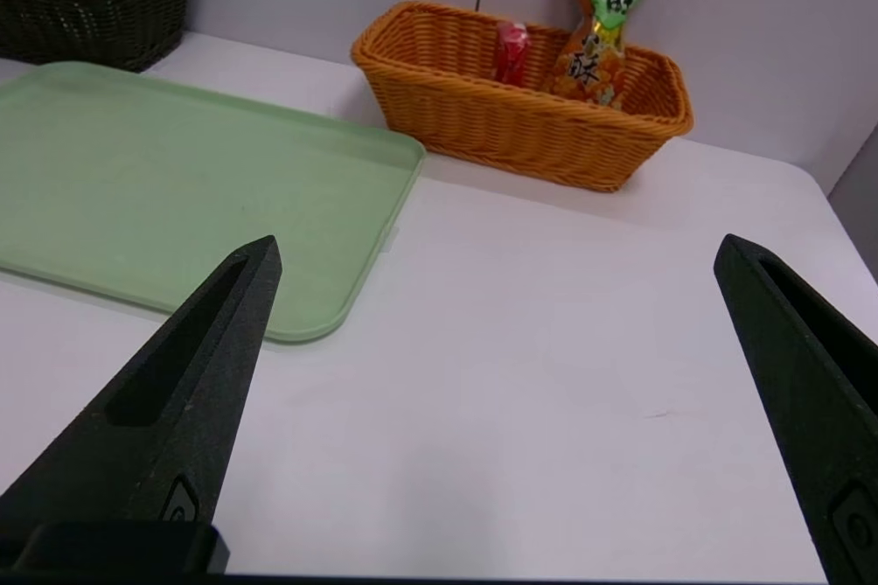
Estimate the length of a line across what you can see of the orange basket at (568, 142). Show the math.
Actual size ≈ 27.0 cm
Edges: (353, 59), (682, 134)
Size in the image = √((682 - 353)² + (134 - 59)²) = 337 px
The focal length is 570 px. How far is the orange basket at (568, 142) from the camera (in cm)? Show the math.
Distance from the camera = focal length × actual size / size in the image = 570 × 27.0 / 337 = 45.7 cm
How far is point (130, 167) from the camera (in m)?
0.439
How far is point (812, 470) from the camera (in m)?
0.083
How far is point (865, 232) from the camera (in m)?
0.697
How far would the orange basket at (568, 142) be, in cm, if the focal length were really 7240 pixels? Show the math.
Distance from the camera = focal length × actual size / size in the image = 7240 × 27.0 / 337 = 580.1 cm
